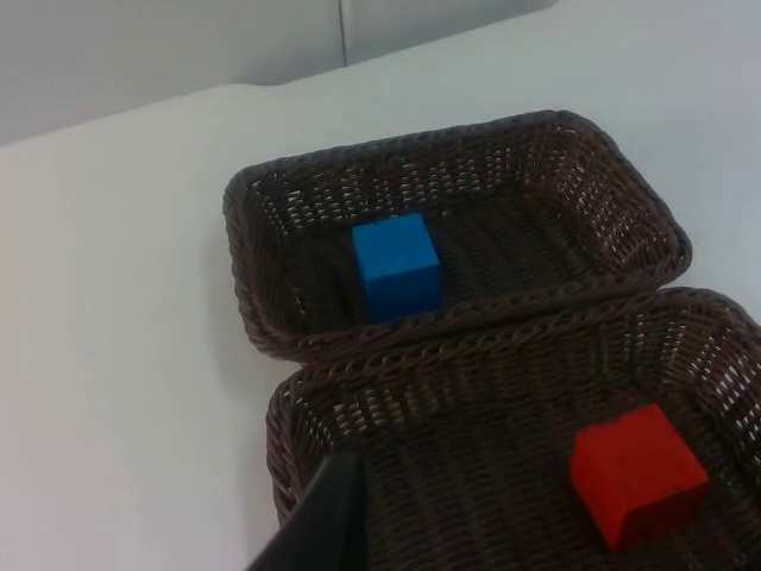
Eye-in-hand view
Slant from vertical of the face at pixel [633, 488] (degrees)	85°
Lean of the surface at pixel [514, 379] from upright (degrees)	20°
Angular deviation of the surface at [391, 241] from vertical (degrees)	86°
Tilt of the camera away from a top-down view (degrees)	44°
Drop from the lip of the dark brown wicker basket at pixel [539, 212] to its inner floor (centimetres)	5.5 cm
